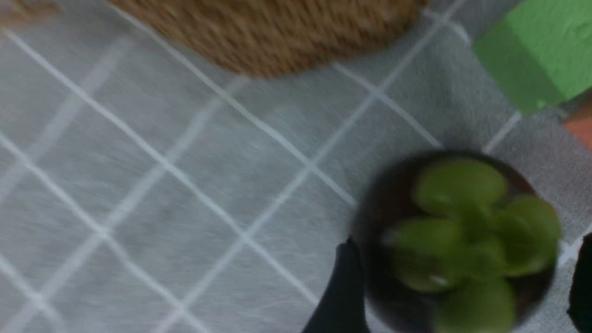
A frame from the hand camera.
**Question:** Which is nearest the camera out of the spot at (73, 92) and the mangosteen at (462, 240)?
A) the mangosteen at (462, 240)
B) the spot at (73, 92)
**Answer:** A) the mangosteen at (462, 240)

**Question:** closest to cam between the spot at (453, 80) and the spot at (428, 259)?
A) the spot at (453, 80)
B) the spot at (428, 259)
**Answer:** B) the spot at (428, 259)

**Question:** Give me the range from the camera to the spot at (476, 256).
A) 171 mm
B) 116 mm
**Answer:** B) 116 mm

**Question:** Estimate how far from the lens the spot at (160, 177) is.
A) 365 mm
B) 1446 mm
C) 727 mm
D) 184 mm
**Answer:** D) 184 mm

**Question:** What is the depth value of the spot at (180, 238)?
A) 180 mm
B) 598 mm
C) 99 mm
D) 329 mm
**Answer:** A) 180 mm

